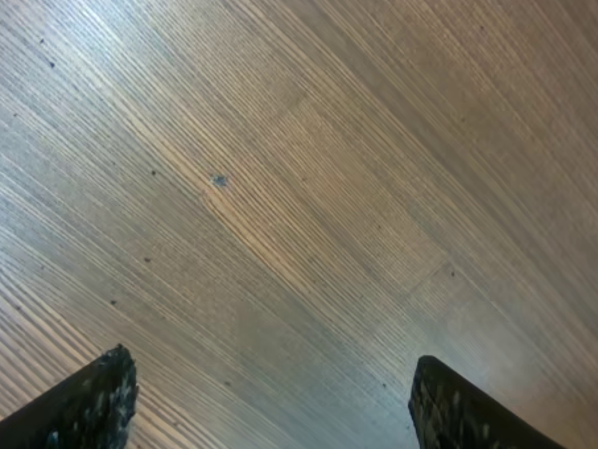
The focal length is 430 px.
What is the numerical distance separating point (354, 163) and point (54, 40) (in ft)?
0.675

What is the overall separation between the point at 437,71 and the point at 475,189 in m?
0.091

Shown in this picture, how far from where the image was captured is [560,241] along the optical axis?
13.77 inches

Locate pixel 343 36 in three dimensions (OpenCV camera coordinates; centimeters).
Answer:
(3.0, -12.5, 28.6)

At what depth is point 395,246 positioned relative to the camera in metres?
0.321

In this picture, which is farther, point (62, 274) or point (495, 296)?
point (495, 296)

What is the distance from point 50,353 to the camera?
11.20 inches

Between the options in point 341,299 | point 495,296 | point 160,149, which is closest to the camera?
point 160,149

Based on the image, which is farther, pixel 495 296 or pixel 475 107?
pixel 495 296

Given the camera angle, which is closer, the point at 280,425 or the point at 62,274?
the point at 62,274

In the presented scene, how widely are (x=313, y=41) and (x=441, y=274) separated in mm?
194

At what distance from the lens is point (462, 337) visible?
0.348 metres

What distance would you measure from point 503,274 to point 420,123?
0.139 m

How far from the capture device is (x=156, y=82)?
26.7 centimetres

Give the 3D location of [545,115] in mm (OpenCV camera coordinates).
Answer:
(184, -82, 326)

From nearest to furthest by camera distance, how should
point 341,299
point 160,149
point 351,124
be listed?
point 160,149 < point 351,124 < point 341,299

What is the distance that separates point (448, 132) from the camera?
31.3 cm

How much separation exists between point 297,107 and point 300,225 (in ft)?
0.264

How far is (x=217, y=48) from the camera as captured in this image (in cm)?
27.1

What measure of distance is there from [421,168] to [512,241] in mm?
98

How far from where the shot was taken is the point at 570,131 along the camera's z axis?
333 mm

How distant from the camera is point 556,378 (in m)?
0.375

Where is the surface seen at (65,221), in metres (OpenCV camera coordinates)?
(-0.152, -0.002, 0.271)
